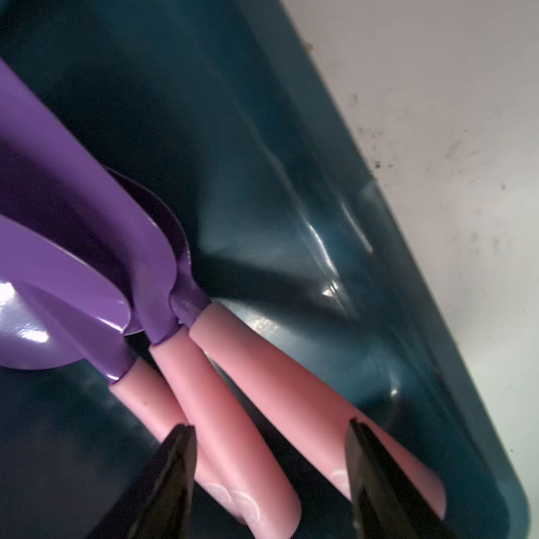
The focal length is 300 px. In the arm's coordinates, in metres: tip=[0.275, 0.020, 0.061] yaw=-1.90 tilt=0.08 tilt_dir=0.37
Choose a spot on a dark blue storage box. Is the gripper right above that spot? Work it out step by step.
Dark blue storage box: pixel (301, 209)
Where the gripper would land: (271, 403)
Error right in the picture ≈ 0.009 m
Error up in the picture ≈ 0.057 m
Picture right, in the arm's axes = (cos(yaw), sin(yaw)) = (cos(-1.90), sin(-1.90)) = (-0.323, -0.946)
Picture up, in the arm's axes = (-sin(yaw), cos(yaw)) = (0.946, -0.323)
Move = error right × picture right + error up × picture up = 0.009 × (-0.323, -0.946) + 0.057 × (0.946, -0.323) = (0.051, -0.027) m
Target = tip + move = (0.275, 0.020) + (0.051, -0.027) = (0.326, -0.007) m
Distance to move = √(0.051² + (-0.027)²) = 0.058 m
Lined up (within 0.02 m)? 0.058 ≥ 0.02, so no
